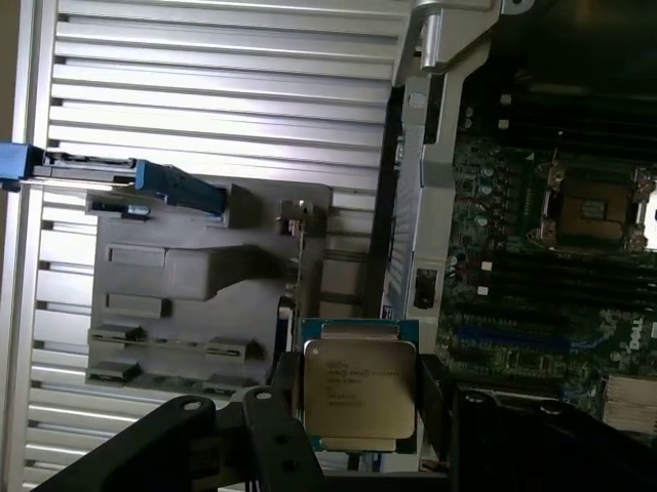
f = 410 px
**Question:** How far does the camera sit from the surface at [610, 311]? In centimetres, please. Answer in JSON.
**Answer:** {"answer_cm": 34.1}

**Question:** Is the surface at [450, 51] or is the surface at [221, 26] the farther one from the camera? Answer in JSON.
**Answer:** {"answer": "surface at [221, 26]"}

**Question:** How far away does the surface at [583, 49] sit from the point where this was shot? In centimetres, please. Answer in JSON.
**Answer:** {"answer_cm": 26.1}

